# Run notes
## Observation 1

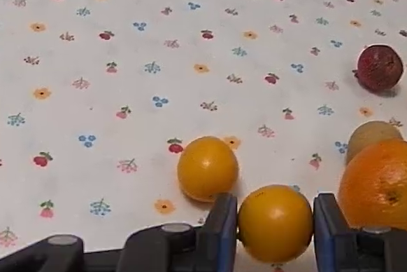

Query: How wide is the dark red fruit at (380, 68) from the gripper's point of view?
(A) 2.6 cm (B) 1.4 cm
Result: A
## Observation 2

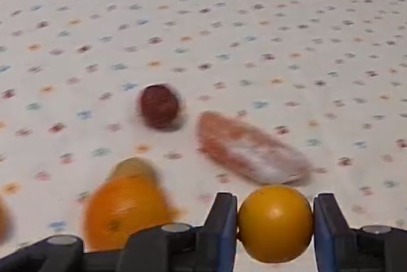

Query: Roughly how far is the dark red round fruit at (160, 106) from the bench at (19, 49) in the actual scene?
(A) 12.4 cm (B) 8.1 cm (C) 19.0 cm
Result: A
